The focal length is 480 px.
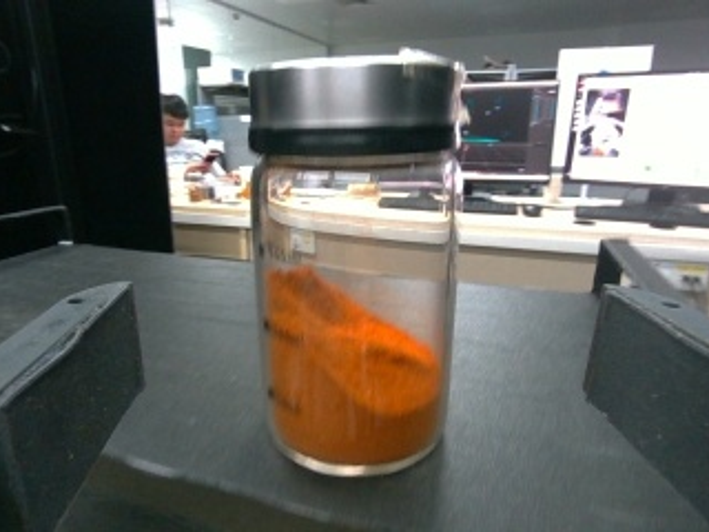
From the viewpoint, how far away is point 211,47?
4838mm

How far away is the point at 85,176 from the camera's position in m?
1.358

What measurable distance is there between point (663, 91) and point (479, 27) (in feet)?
10.406

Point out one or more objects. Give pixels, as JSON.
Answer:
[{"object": "orange jar", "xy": [353, 267]}]

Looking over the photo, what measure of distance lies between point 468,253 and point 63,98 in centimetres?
124.4

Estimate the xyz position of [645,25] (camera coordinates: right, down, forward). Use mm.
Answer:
(2296, -1905, 3977)

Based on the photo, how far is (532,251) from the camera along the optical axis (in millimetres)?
1416

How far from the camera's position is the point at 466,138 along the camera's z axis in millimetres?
1882

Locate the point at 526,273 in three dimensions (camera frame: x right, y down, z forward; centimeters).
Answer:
(49.4, 2.2, 143.7)

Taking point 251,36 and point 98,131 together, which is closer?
point 98,131

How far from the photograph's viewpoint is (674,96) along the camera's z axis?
62.91 inches

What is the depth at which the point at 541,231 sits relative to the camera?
142.5 cm

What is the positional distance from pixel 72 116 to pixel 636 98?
176.9 centimetres

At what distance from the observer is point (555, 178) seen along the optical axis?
1833 millimetres

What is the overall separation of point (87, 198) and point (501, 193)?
4.688 feet

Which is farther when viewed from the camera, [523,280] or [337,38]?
[337,38]

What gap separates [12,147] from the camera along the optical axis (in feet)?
4.188

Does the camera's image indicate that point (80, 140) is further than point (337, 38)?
No
